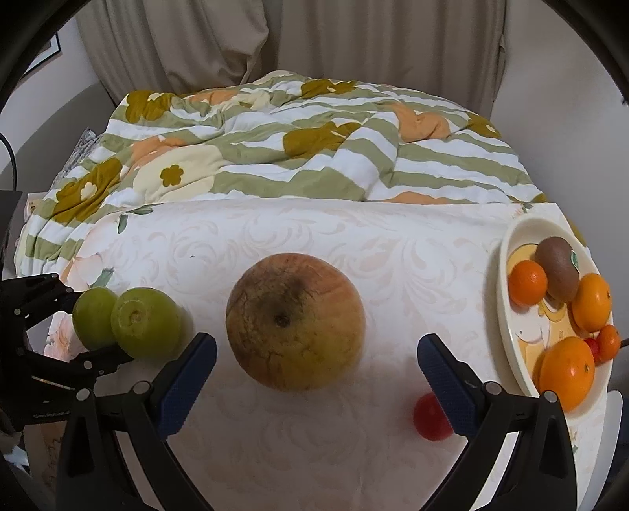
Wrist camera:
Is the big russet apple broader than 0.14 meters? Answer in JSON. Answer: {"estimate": false}
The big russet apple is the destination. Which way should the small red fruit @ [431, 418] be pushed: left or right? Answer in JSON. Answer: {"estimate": "left"}
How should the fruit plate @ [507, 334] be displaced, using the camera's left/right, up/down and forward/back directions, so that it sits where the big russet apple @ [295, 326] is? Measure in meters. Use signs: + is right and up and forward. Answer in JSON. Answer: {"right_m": -0.13, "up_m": 0.02, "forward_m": -0.01}
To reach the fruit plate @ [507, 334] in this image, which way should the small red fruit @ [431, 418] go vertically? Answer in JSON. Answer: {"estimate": "up"}
